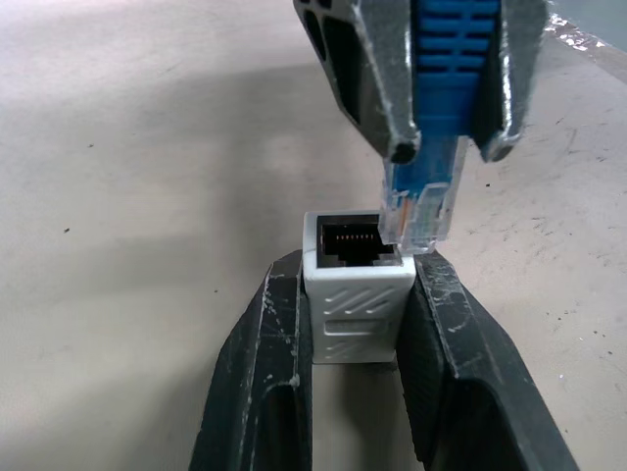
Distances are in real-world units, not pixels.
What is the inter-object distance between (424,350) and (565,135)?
12.1 cm

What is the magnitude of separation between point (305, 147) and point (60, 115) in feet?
0.370

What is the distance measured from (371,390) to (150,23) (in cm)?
23.9

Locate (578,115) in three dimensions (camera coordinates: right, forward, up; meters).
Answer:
(0.104, 0.150, 0.048)

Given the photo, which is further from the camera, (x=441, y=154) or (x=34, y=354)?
(x=34, y=354)

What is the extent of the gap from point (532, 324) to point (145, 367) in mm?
95

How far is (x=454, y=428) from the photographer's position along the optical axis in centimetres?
6.2

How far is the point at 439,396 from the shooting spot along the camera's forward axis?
61 millimetres

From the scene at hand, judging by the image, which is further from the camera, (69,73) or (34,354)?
(69,73)

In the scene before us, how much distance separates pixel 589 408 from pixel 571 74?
14.9 centimetres

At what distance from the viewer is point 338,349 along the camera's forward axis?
86 mm

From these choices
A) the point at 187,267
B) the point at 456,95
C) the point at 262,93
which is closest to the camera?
the point at 456,95

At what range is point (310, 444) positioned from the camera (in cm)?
6.9

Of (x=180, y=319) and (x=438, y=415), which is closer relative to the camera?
(x=438, y=415)

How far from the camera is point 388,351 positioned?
86 mm

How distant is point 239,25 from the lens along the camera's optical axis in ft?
0.723

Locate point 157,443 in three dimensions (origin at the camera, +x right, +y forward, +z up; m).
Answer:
(-0.033, 0.081, -0.044)

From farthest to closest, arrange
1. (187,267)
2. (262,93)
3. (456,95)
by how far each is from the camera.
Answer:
(262,93) → (187,267) → (456,95)

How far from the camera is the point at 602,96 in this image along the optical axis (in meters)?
0.157

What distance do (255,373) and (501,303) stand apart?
7.0 cm

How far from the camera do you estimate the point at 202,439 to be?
0.056 metres

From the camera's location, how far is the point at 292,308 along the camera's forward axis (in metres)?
0.070

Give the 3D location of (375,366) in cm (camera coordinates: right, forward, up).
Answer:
(1.5, 9.2, -3.1)
